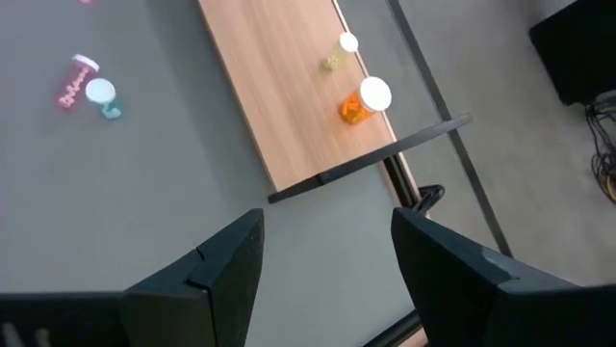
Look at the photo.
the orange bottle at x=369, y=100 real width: 0.04 m.
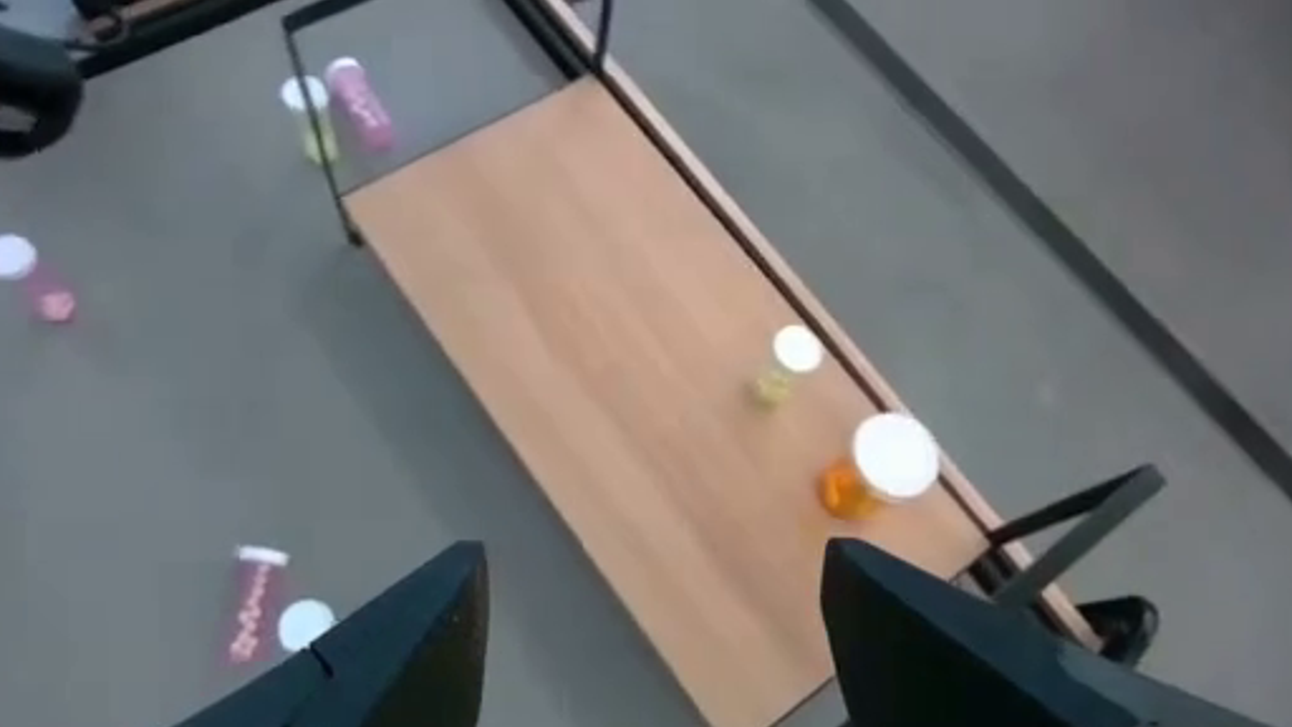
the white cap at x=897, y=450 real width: 0.04 m.
